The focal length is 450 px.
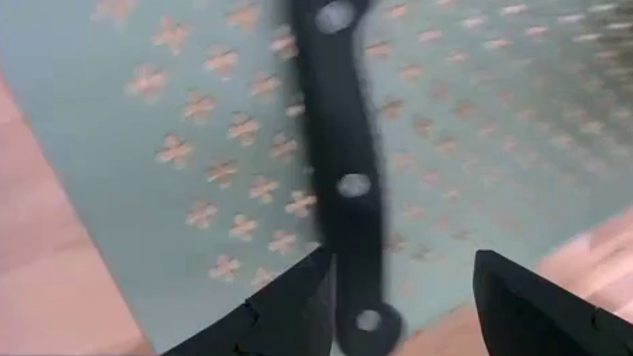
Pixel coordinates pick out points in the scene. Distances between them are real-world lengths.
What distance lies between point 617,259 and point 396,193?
43.5cm

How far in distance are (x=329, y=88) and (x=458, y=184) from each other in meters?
0.057

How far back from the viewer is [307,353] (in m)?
0.076

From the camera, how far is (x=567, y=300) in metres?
0.071

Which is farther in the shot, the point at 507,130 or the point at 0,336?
the point at 0,336

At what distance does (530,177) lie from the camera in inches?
5.92

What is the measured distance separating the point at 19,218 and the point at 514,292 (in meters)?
0.243

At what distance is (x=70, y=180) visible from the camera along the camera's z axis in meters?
0.104

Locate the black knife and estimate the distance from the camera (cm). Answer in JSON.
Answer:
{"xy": [339, 181], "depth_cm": 11.5}

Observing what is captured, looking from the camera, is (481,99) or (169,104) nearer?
(169,104)

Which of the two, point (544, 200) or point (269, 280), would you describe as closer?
point (269, 280)

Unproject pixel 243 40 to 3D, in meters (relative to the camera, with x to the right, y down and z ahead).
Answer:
(-0.017, -0.032, 0.106)

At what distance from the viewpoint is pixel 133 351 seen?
27.4cm

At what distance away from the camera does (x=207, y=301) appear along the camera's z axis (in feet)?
0.390

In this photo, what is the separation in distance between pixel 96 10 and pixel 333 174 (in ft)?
0.204

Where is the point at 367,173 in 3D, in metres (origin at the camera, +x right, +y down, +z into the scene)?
(0.014, -0.001, 0.116)

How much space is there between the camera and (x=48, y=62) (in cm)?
9.7

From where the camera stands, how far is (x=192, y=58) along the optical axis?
0.342 ft
